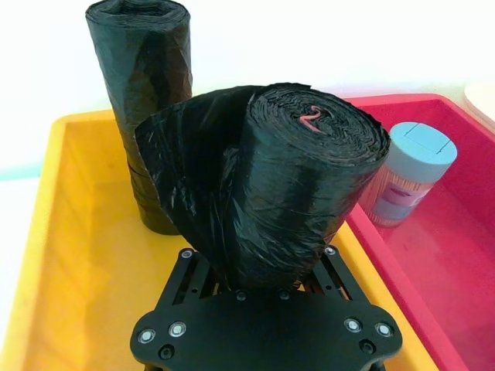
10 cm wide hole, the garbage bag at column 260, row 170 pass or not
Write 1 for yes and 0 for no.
1
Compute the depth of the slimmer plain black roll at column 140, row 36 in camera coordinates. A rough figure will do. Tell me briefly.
Close to 14 cm.
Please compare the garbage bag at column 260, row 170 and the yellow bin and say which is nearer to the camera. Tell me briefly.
The garbage bag.
